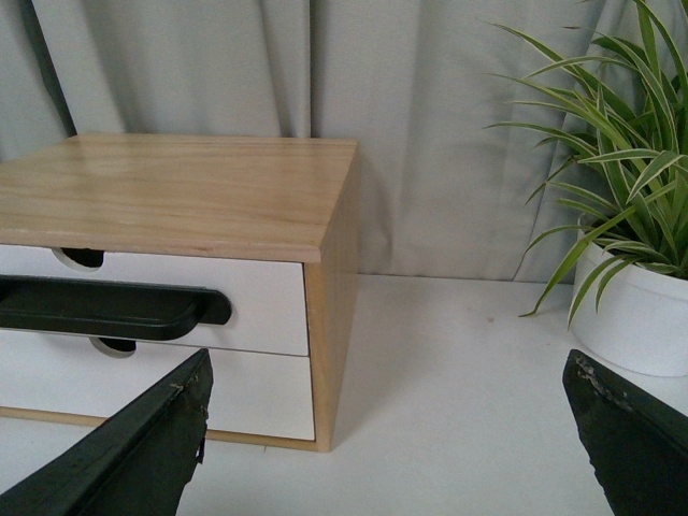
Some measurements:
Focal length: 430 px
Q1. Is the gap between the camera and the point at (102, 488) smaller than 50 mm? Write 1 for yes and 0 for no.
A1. 0

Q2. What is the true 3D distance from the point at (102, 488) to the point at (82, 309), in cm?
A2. 25.9 cm

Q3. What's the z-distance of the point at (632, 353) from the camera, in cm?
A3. 45.0 cm

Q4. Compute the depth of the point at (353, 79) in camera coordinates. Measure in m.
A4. 0.471 m

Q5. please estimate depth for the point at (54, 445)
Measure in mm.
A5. 384 mm

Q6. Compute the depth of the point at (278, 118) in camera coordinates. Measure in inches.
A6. 19.7 in

